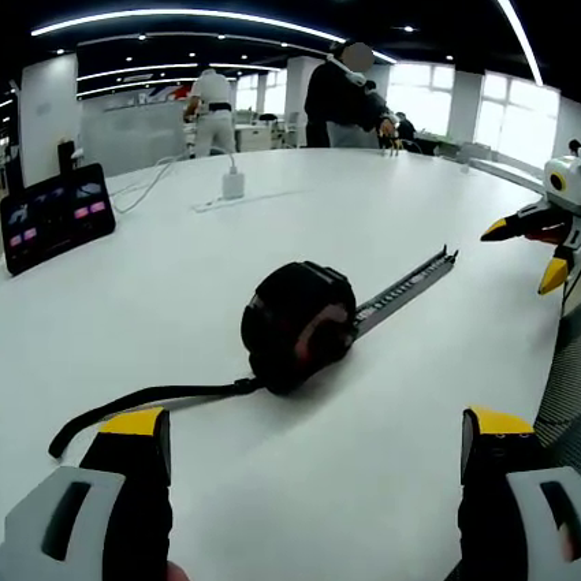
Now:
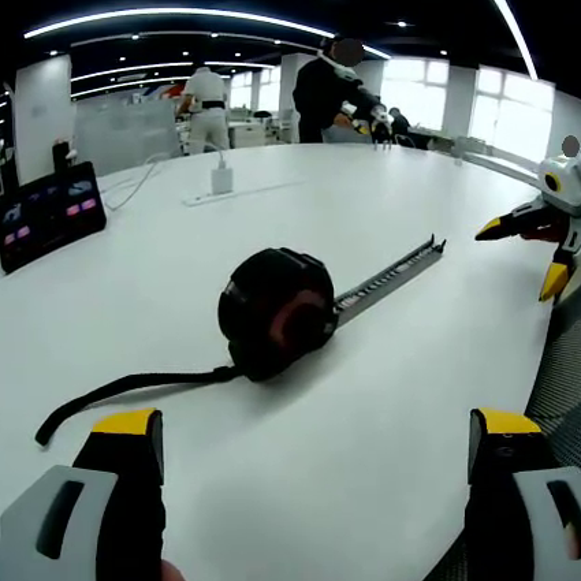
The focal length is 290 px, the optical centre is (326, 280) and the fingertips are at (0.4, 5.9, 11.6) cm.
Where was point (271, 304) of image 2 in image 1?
[298, 319]
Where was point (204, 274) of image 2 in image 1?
[218, 282]
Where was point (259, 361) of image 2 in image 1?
[280, 374]
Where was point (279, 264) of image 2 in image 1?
[306, 279]
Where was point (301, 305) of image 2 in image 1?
[325, 319]
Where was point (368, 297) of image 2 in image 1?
[384, 308]
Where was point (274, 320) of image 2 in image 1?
[300, 335]
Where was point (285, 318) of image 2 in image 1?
[310, 333]
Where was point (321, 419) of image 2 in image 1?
[341, 430]
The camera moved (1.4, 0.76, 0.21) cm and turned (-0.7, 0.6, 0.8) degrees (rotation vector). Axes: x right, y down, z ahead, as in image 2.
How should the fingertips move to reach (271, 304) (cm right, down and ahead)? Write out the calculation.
Same point in image 1: (298, 319)
Lens distortion: small
Without the rotation = (298, 319) rotated by (0.7, -0.6, -0.8) degrees = (296, 316)
Shift in x = 296 − 271 = 25 px
Pixels from centre = 296 − 326 = -30 px
Depth = (focal length × move right − pixels from centre × move ahead) / shift = (290 × 1.4 − (-30) × 0.21) / 25 = (406 − (-6.3)) / 25 = 412.3 / 25 = 16.5 cm
Right of the camera = (x − centre x) × depth / focal length = (271 − 326) × 16.5 / 290 = -3.1 cm
Down from the camera = (y − centre y) × depth / focal length = (304 − 280) × 16.5 / 290 = 1.4 cm
Offset = (right, down, depth) − fingertips = (-3.1, 1.4, 16.5) − (0.4, 5.9, 11.6) = (-3.5, -4.5, 4.9) cm
Between the fingers? no
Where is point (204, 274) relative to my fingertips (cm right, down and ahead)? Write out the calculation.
Same point in image 1: (218, 282)
Lens distortion: too large to triangulate
Depth by eye ≈ 31.6 cm
Right of the camera ≈ -14.2 cm
Down from the camera ≈ -0.8 cm
Offset = (right, down, depth) − fingertips = (-14.2, -0.8, 31.6) − (0.4, 5.9, 11.6) = (-14.6, -6.7, 20.0) cm
Between the fingers? no
